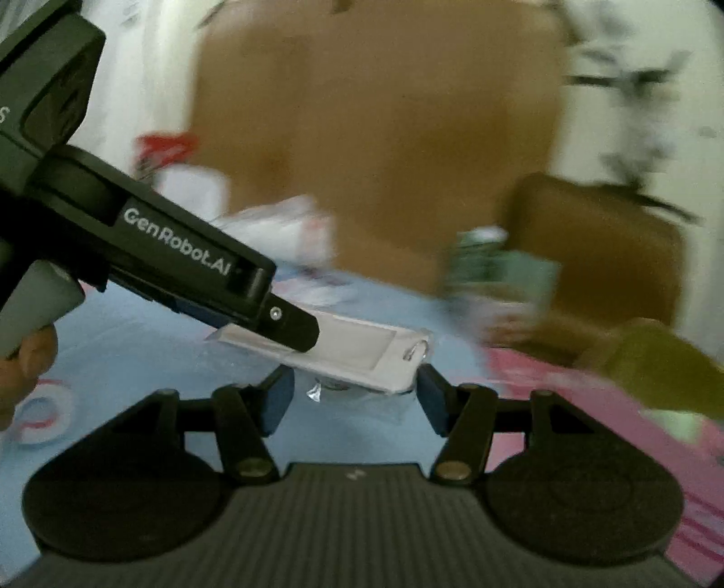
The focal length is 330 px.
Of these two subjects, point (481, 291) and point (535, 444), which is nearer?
point (535, 444)

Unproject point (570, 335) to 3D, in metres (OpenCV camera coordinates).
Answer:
(0.328, 0.066, 0.429)

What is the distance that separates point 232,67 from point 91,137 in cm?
41.1

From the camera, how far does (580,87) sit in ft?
1.245

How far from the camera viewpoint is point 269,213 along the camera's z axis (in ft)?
1.720

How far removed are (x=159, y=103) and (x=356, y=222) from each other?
61.9cm

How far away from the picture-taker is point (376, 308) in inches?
16.49

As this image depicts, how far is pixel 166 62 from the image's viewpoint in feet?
2.044

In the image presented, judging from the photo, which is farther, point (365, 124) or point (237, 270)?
point (365, 124)

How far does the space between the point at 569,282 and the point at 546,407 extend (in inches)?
18.49

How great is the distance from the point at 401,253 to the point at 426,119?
0.228 m

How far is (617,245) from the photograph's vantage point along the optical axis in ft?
1.315

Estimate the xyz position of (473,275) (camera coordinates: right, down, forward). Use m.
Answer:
(0.169, -0.023, 0.453)

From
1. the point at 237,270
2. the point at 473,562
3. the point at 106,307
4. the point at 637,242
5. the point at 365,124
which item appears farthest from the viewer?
the point at 365,124

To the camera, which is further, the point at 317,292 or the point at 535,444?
the point at 317,292

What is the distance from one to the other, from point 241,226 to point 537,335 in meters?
0.458

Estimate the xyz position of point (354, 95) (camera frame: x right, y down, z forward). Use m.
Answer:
(0.004, -0.340, 0.516)

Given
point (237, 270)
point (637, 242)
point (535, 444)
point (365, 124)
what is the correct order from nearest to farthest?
point (535, 444) < point (237, 270) < point (637, 242) < point (365, 124)

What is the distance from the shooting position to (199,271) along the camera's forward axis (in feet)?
0.312

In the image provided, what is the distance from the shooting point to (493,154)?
46.1 centimetres

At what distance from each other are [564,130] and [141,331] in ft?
2.023

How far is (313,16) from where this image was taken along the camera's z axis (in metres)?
0.496

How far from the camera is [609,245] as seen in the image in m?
0.407
